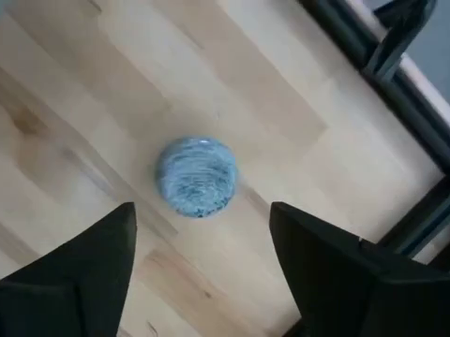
The distance from the fingertips to the squat blue-grey holder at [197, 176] is 12.8 cm.
